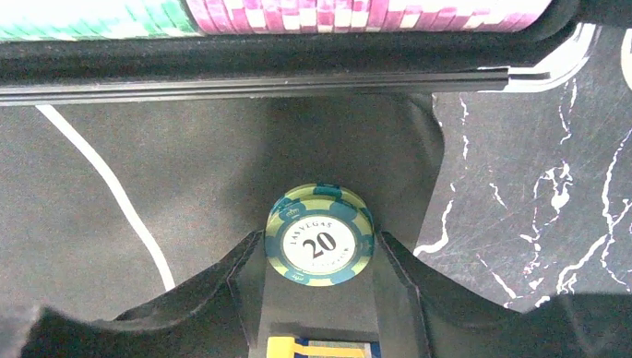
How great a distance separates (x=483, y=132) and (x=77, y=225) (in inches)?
6.05

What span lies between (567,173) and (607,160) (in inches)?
0.54

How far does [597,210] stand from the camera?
0.147 meters

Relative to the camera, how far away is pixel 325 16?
7.8 centimetres

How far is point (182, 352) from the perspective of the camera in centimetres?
6.4

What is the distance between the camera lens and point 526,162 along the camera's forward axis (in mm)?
138

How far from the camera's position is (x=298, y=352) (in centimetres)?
17.5

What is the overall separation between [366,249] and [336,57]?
0.076 meters

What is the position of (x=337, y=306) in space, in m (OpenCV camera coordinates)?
(0.009, 0.056, 0.173)

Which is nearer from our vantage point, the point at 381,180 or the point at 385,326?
the point at 385,326

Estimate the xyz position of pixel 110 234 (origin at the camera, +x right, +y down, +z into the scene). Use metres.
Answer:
(-0.080, 0.022, 0.157)

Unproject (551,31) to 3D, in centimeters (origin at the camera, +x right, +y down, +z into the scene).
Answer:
(4.8, -3.0, 8.1)

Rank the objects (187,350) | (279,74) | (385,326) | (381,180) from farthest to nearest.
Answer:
(381,180), (385,326), (279,74), (187,350)

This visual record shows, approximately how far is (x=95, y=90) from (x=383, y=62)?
65 millimetres

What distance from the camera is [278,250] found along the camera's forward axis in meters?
0.146

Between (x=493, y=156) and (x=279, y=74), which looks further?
(x=493, y=156)

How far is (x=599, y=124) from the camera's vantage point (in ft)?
0.428

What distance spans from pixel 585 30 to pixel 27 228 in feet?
0.628

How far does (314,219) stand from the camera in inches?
5.48

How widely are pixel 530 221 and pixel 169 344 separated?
0.138 m

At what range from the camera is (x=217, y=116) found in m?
0.132

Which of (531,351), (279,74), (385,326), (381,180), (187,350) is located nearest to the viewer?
(531,351)

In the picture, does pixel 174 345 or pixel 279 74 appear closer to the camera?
pixel 174 345
